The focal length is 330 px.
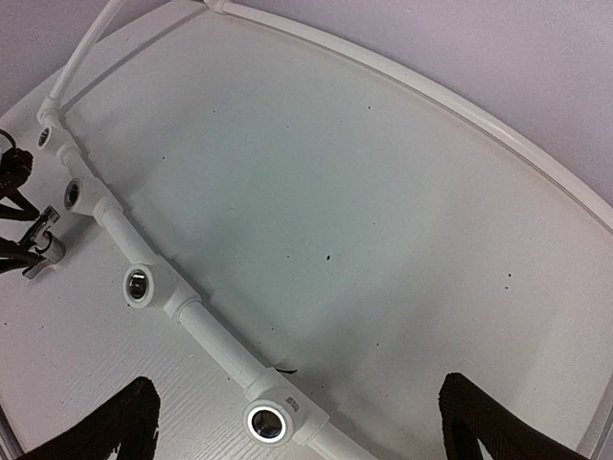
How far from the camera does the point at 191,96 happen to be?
1.450 feet

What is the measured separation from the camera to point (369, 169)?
36.3 centimetres

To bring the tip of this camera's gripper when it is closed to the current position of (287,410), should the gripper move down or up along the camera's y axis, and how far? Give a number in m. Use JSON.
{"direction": "down", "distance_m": 0.070}

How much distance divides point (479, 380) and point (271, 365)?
190mm

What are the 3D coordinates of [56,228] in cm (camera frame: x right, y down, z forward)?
(-31.1, -0.3, 34.3)

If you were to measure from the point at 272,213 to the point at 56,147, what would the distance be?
0.321 meters

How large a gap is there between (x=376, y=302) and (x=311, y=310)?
6.0cm

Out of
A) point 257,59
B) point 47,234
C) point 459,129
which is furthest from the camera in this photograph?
point 257,59

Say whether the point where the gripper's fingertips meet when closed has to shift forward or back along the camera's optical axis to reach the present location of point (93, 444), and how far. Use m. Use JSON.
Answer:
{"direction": "back", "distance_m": 0.037}

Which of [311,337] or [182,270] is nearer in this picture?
[311,337]

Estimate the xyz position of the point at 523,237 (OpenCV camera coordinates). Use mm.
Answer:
(252, 7, 314)

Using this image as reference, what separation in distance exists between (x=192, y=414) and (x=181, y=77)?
473 millimetres

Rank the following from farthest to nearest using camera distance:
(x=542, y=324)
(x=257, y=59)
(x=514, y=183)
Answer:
(x=257, y=59), (x=514, y=183), (x=542, y=324)

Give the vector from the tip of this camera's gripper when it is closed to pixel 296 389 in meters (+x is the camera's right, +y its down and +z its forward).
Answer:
(-0.005, 0.074, 0.146)

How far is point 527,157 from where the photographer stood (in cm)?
36.2

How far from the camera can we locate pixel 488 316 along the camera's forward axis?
27.7cm

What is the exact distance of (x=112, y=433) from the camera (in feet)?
0.213

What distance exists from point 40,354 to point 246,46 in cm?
54.3

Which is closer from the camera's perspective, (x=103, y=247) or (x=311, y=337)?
(x=311, y=337)

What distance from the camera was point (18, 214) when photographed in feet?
0.959

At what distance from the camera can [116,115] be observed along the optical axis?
43.6 cm

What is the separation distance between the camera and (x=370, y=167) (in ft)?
1.196

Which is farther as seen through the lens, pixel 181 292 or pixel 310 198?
pixel 310 198

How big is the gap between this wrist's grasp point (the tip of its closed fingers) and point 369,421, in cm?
19.1

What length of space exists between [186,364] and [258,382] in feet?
0.263

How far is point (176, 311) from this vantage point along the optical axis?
0.863 ft

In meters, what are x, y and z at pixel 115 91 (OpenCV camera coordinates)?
(-0.313, -0.237, 0.469)
